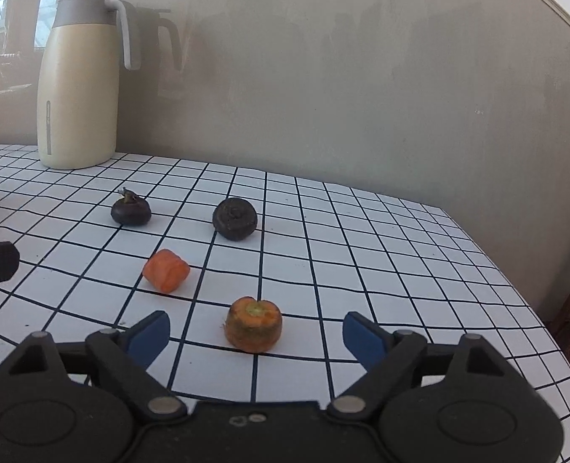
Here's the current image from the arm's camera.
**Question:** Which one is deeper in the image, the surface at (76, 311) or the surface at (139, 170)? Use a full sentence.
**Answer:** In terms of distance to the camera, between the surface at (139, 170) and the surface at (76, 311) the larger belongs to the surface at (139, 170).

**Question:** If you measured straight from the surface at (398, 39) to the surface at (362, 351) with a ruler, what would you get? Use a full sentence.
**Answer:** A straight line from the surface at (398, 39) to the surface at (362, 351) would be 51.3 cm long.

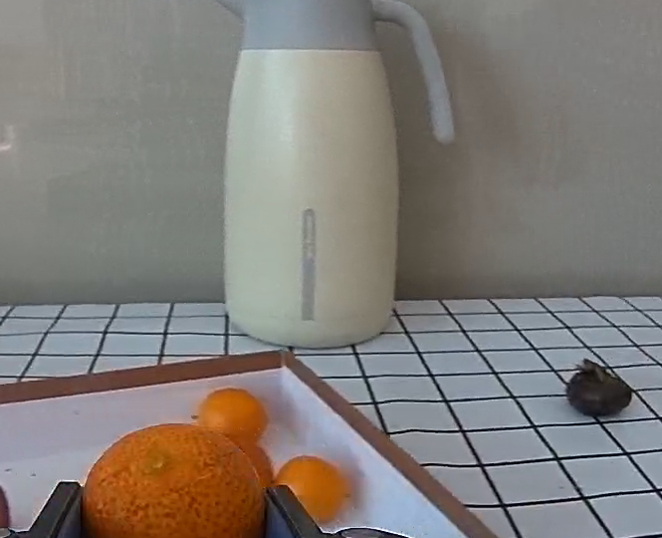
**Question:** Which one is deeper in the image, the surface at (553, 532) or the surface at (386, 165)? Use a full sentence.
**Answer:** In terms of distance to the camera, between the surface at (386, 165) and the surface at (553, 532) the larger belongs to the surface at (386, 165).

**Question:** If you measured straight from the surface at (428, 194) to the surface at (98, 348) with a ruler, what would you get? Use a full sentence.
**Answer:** A straight line from the surface at (428, 194) to the surface at (98, 348) would be 32.6 cm long.

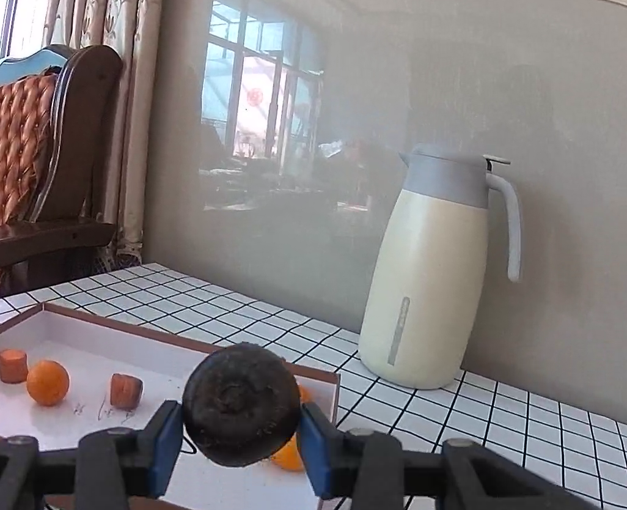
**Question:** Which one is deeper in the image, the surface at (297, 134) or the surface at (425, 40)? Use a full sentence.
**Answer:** In terms of distance to the camera, between the surface at (425, 40) and the surface at (297, 134) the larger belongs to the surface at (297, 134).

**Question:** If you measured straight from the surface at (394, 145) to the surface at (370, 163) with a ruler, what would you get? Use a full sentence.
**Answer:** A straight line from the surface at (394, 145) to the surface at (370, 163) would be 4.4 cm long.

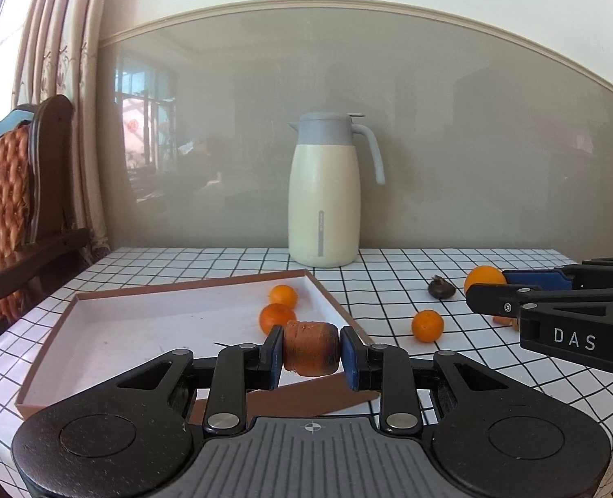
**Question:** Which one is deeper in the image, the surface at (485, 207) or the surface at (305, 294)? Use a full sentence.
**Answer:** In terms of distance to the camera, between the surface at (305, 294) and the surface at (485, 207) the larger belongs to the surface at (485, 207).

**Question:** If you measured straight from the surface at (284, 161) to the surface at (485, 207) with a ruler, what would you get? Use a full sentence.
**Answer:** A straight line from the surface at (284, 161) to the surface at (485, 207) would be 48.8 cm long.

